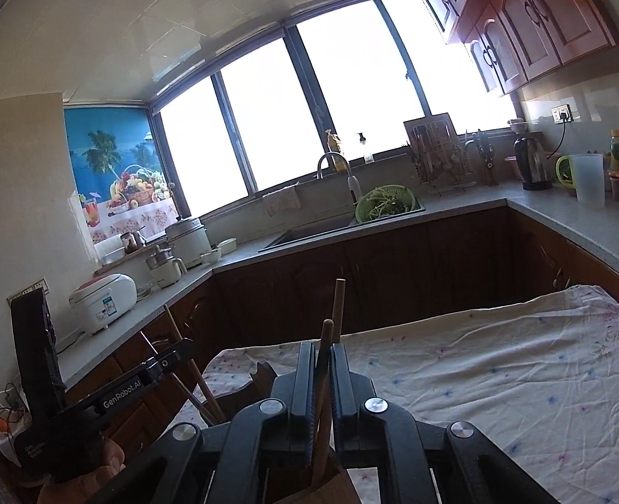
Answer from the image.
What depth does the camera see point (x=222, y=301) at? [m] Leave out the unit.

1.44

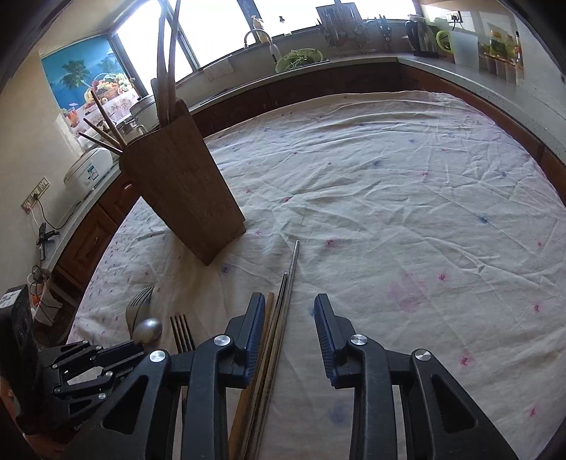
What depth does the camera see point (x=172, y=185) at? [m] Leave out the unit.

0.15

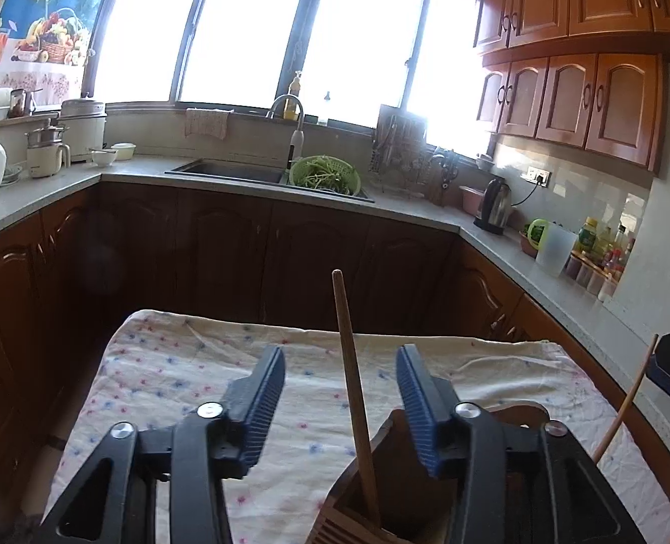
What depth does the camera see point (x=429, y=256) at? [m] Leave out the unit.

1.19

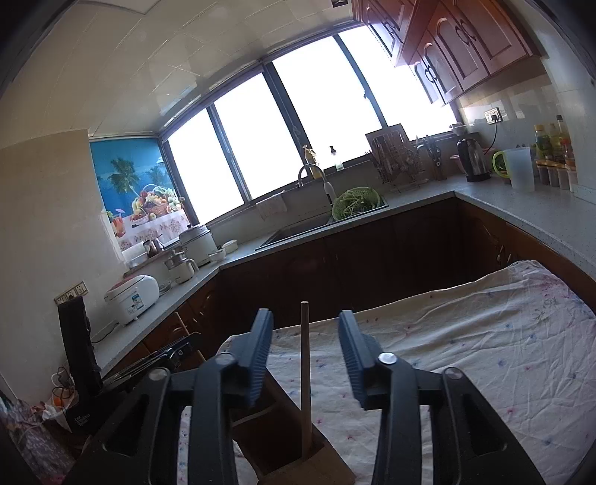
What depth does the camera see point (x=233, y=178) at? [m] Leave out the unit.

1.95

